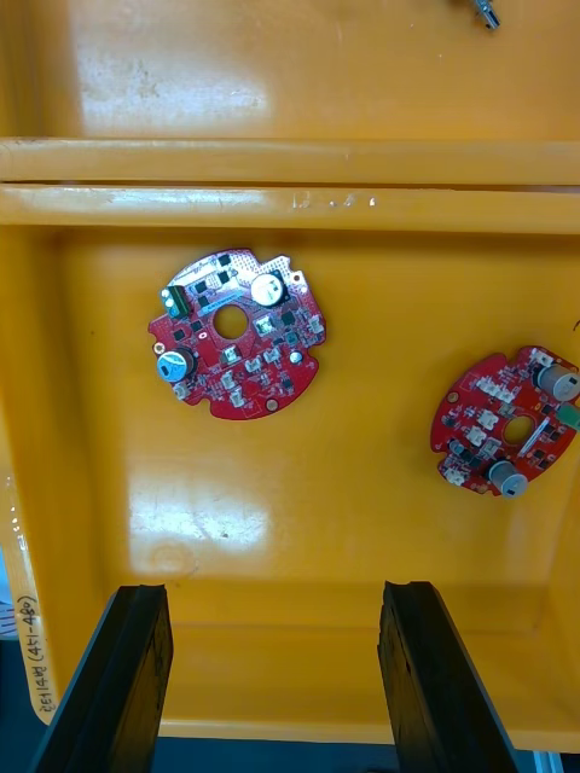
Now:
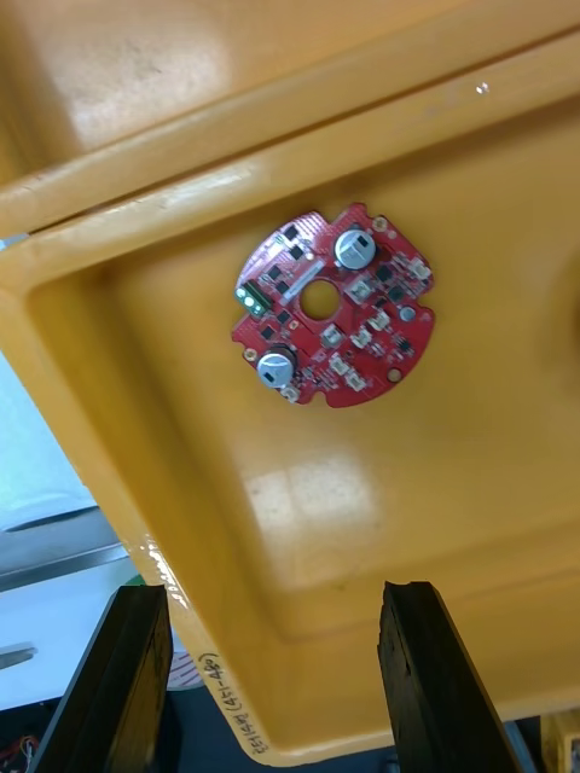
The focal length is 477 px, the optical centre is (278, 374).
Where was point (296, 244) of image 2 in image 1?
[225, 270]
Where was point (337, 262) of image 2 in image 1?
[251, 296]
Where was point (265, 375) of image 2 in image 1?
[162, 367]
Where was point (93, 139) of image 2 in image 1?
[88, 128]
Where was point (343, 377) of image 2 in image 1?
[229, 392]
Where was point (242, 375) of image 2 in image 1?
[147, 363]
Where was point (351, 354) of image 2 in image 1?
[241, 375]
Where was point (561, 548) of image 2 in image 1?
[377, 606]
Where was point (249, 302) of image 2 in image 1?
[169, 304]
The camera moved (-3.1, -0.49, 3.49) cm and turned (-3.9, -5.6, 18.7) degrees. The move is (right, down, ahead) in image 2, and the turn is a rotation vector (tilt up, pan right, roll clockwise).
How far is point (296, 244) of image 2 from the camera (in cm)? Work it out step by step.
Match in image 1: (225, 270)
Lens distortion: small
Corrected for the turn = (225, 270) rotated by (3.9, 5.6, -18.7) degrees = (235, 252)
Disparity in x = 235 - 296 = -61 px
Pixels from centre = 235 - 278 = -43 px
Depth = (focal length * move right - pixels from centre * move ahead) / disparity = (477 * (-3.1) - (-43) * 3.49) / (-61) = (-1478.7 - (-150.07)) / (-61) = -1328.63 / (-61) = 21.8 cm
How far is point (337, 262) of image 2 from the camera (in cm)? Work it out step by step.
Match in image 1: (251, 296)
Lens distortion: small
Corrected for the turn = (251, 296) rotated by (3.9, 5.6, -18.7) degrees = (268, 269)
Disparity in x = 268 - 337 = -69 px
Pixels from centre = 268 - 278 = -10 px
Depth = (focal length * move right - pixels from centre * move ahead) / disparity = (477 * (-3.1) - (-10) * 3.49) / (-69) = (-1478.7 - (-34.9)) / (-69) = -1443.8 / (-69) = 20.9 cm
